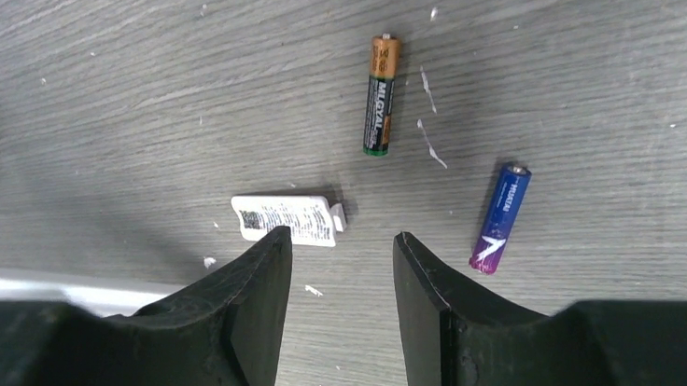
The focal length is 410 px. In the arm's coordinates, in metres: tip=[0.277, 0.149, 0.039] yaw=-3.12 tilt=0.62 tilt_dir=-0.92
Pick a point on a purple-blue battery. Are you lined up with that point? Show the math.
Purple-blue battery: pixel (513, 176)
Where the gripper would land if lowered vertically: (368, 210)
Offset right in the picture ≈ 0.056 m
Offset up in the picture ≈ 0.026 m
Picture right, in the arm's axes = (cos(yaw), sin(yaw)) = (cos(-3.12), sin(-3.12)) = (-1.000, -0.022)
Picture up, in the arm's axes = (-sin(yaw), cos(yaw)) = (0.022, -1.000)
Move = offset right * picture right + offset up * picture up = 0.056 * (-1.000, -0.022) + 0.026 * (0.022, -1.000) = (-0.055, -0.027) m
New position = tip + move = (0.277, 0.149) + (-0.055, -0.027) = (0.222, 0.122) m
Length of the move = sqrt((-0.055)^2 + (-0.027)^2) = 0.061 m
Lined up (within 0.02 m)? 0.061 >= 0.02, so no
